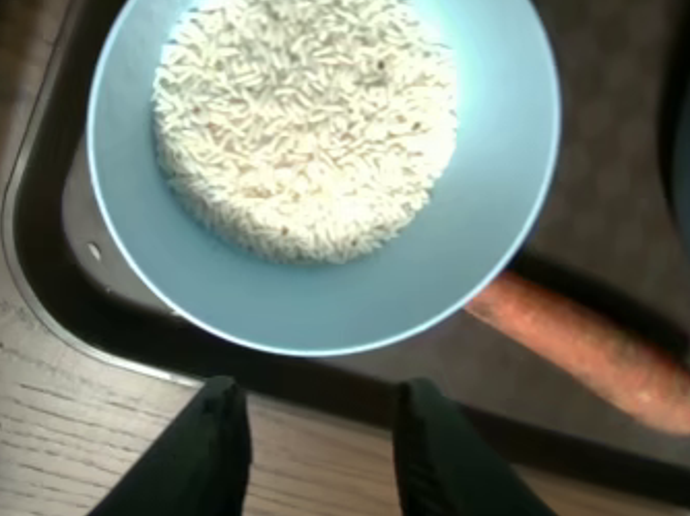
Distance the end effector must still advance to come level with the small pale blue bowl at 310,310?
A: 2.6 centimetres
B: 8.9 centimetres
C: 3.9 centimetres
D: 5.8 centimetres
B: 8.9 centimetres
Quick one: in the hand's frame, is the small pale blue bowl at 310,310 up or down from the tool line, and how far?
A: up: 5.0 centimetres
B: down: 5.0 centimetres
B: down: 5.0 centimetres
